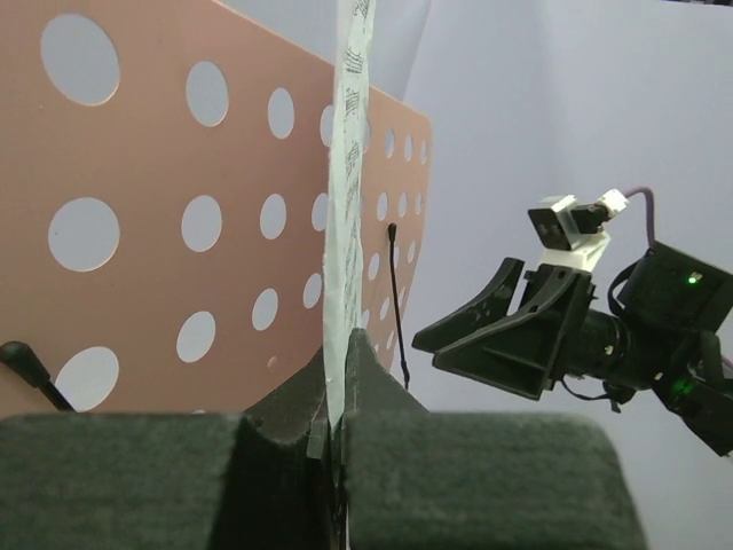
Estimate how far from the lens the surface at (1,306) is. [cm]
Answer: The camera is 10.4 centimetres from the surface at (1,306).
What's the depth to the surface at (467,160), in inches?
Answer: 32.0 inches or so.
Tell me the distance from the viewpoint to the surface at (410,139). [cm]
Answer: I'd estimate 37.1 centimetres.
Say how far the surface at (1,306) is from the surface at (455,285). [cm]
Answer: Close to 81.1 centimetres.
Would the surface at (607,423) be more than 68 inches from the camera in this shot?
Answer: Nope.
